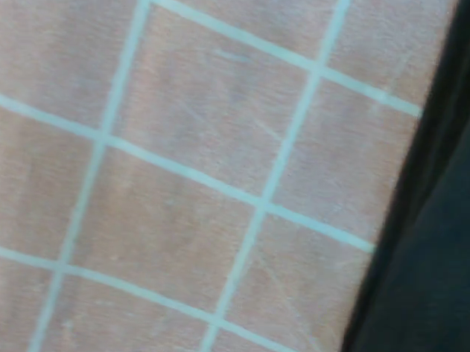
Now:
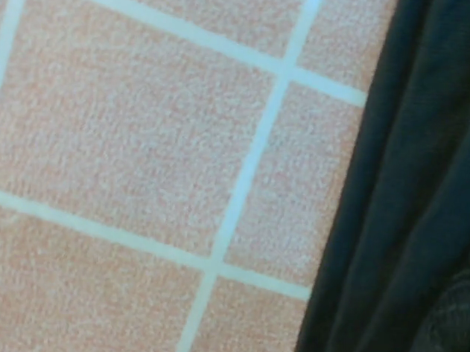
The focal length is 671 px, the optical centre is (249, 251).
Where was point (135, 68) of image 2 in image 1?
out of view
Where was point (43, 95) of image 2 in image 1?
out of view
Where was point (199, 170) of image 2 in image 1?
out of view
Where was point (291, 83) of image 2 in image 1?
out of view
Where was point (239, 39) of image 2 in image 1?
out of view
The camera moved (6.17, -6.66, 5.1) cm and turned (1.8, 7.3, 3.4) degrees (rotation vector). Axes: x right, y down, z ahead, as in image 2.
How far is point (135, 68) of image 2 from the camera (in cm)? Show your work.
Same point in image 1: out of view, so can't triangulate
Depth by eye: about 11.6 cm
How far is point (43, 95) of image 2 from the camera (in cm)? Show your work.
Same point in image 1: out of view, so can't triangulate
Depth by eye: about 11.6 cm
